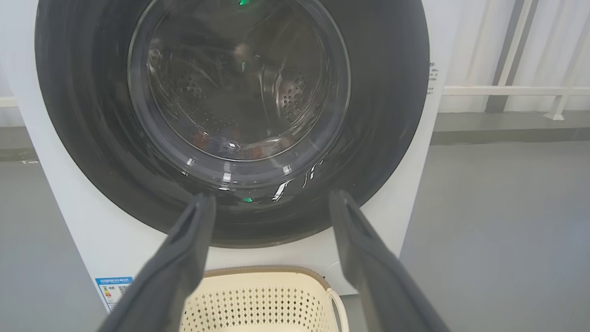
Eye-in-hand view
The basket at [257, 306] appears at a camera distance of 0.560 meters.
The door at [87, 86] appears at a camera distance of 0.333 meters.
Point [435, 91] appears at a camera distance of 0.425 meters.
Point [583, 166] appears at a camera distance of 1.150 meters.
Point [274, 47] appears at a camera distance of 0.386 meters.
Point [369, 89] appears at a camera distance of 0.387 meters.
